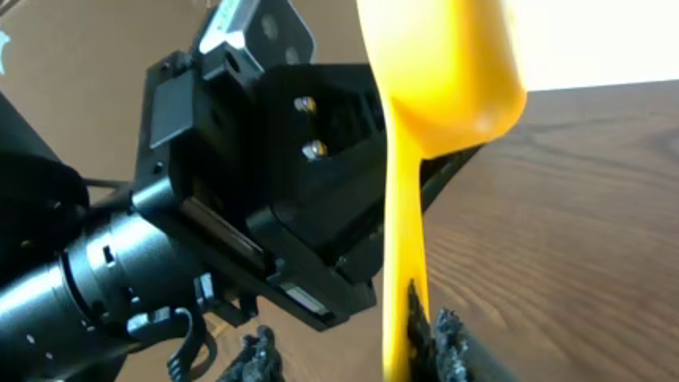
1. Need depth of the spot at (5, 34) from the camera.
about 73.8cm
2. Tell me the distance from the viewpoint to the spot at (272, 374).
about 8.3cm
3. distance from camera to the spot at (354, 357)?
about 60.7cm
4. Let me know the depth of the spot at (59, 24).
about 76.1cm
